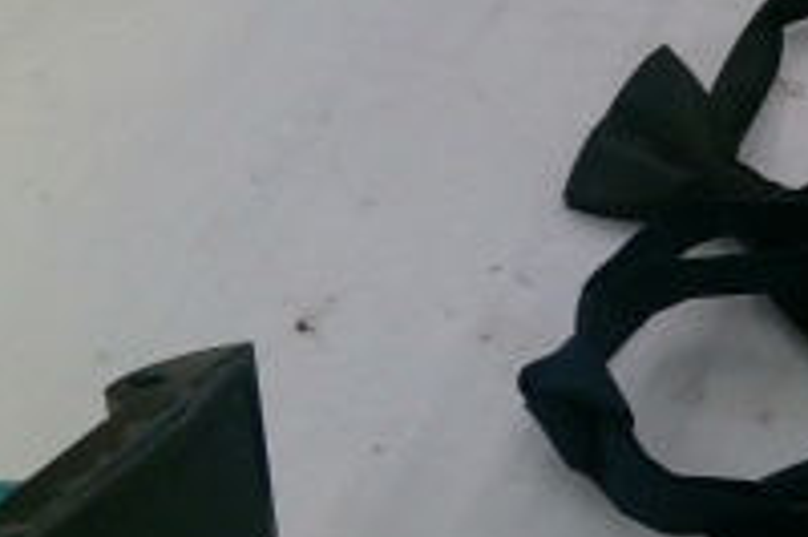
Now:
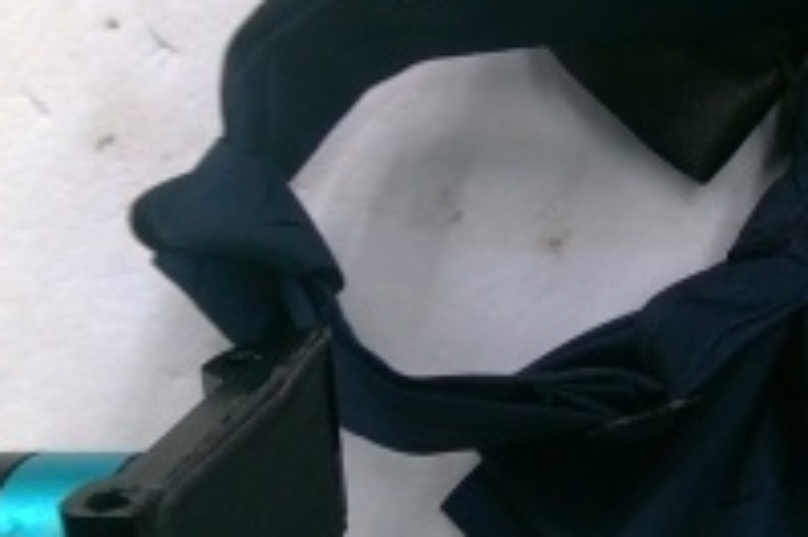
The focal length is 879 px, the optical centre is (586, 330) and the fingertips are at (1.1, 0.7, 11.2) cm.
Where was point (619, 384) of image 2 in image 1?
[803, 489]
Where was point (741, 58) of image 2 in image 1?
out of view
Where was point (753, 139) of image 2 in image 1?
out of view
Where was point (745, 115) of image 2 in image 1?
out of view
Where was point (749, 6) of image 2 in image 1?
out of view
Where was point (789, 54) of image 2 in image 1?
out of view
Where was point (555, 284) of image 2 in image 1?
[764, 442]
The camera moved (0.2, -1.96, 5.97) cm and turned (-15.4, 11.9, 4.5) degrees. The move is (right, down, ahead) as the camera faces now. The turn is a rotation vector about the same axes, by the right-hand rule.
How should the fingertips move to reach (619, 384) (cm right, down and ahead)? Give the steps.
Match in image 1: (803, 489)
Lens distortion: small
Without the rotation = (803, 489) rotated by (15.4, -11.9, -4.5) degrees = (616, 239)
Parallax in y = 239 - 384 = -145 px
Pixels from centre = 239 - 330 = -91 px
Depth = (focal length · move down - pixels from centre · move ahead) / parallax = (879 · (-1.96) - (-91) · 5.97) / (-145) = (-1722.84 - (-543.27)) / (-145) = -1179.57 / (-145) = 8.1 cm
Right of the camera = (x - centre x) · depth / focal length = (619 - 586) · 8.1 / 879 = 0.3 cm
Down from the camera = (y - centre y) · depth / focal length = (384 - 330) · 8.1 / 879 = 0.5 cm
Offset = (right, down, depth) - fingertips = (0.3, 0.5, 8.1) - (1.1, 0.7, 11.2) = (-0.8, -0.2, -3.1) cm
Would closing now pinch that exact spot? maybe
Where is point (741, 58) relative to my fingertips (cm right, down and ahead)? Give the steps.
Match in image 1: out of view, so can't triangulate
Depth by eye ≈ 10.8 cm
Right of the camera = (x - centre x) · depth / focal length = (741 - 586) · 10.8 / 879 = 1.9 cm
Down from the camera = (y - centre y) · depth / focal length = (58 - 330) · 10.8 / 879 = -3.3 cm
Offset = (right, down, depth) - fingertips = (1.9, -3.3, 10.8) - (1.1, 0.7, 11.2) = (0.8, -4.0, -0.4) cm
Would closing now pinch that exact spot? no
